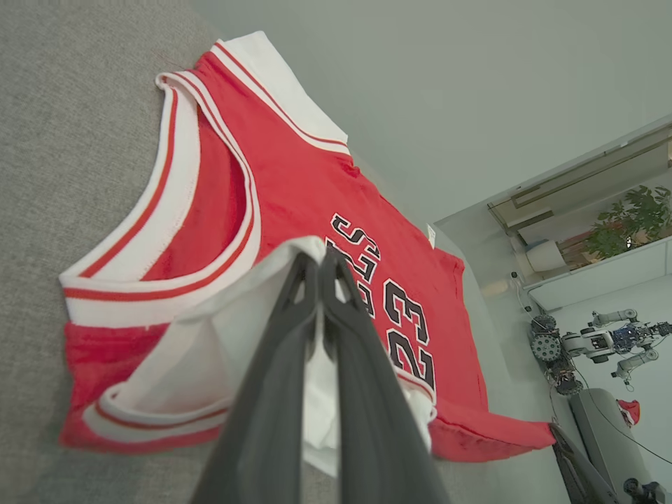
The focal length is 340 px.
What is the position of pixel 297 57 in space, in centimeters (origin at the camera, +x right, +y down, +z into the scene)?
(-6.5, -33.5, 57.1)

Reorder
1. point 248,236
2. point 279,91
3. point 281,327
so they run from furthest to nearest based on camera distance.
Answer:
1. point 279,91
2. point 248,236
3. point 281,327

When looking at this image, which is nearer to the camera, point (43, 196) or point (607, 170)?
point (43, 196)

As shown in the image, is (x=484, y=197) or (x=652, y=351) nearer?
(x=484, y=197)

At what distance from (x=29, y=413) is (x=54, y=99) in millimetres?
124

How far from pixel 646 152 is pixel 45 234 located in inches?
168.57

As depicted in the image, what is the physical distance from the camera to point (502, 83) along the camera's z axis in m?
0.64

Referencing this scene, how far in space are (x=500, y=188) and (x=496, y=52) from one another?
0.35 metres

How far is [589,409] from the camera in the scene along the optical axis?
247.2 cm

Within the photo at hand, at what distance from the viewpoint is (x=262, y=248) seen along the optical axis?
0.19m

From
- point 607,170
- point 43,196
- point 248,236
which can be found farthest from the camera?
point 607,170

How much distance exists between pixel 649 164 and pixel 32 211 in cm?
438.0

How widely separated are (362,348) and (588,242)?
4476mm

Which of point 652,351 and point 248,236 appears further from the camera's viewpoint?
point 652,351

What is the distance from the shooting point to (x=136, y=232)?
0.14m

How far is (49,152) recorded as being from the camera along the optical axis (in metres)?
0.12

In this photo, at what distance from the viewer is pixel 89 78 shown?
0.486 feet

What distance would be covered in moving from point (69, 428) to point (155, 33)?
0.22 metres

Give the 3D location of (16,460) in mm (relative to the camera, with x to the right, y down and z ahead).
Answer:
(-94, 62, 91)

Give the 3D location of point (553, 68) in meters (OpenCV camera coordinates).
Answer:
(0.392, -0.332, 0.622)

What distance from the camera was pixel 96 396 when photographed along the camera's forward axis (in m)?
0.11

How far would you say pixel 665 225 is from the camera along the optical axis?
339.3cm

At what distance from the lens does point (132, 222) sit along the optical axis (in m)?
0.14
